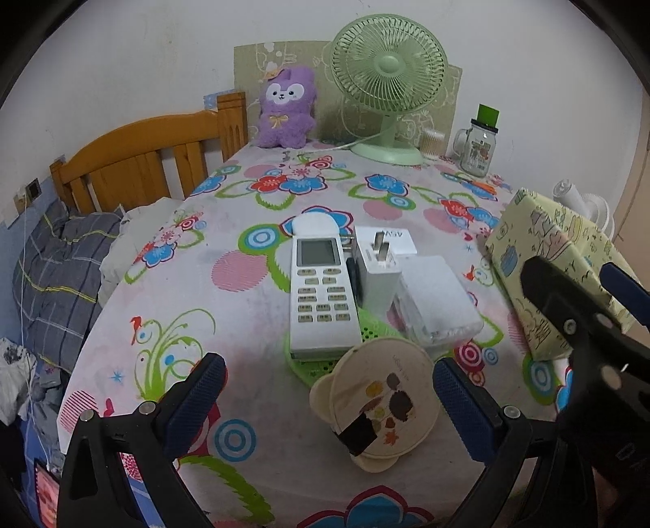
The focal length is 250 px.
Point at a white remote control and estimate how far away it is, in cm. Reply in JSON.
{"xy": [323, 329], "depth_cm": 15.1}
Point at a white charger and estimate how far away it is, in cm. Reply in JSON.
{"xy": [380, 272], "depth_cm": 16.8}
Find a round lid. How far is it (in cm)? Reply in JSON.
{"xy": [382, 380], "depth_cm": 12.9}
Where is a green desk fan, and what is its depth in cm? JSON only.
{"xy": [386, 76], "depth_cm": 30.6}
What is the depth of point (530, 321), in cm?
17.0
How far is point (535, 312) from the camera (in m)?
0.164
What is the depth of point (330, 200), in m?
0.326
